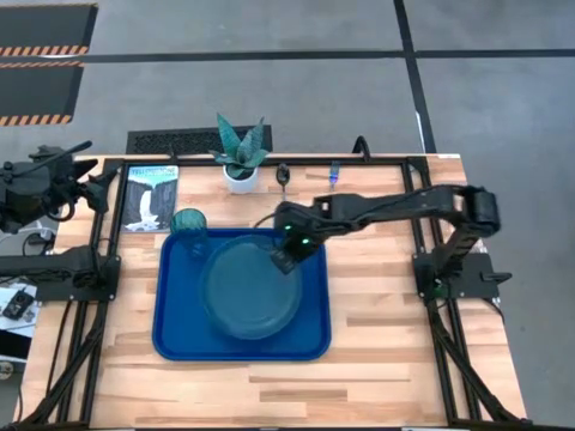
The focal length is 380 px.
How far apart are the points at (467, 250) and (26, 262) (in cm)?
96.0
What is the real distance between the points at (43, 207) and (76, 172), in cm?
12.6
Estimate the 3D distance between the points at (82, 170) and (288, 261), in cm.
47.0
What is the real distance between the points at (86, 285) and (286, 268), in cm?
50.4
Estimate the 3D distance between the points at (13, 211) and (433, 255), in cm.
89.1
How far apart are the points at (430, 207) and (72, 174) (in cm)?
68.5
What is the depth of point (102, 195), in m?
0.683
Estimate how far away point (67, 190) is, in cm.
69.7
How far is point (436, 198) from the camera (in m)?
0.670
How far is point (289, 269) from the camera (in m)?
0.830
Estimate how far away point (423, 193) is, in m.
0.685
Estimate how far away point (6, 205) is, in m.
0.607
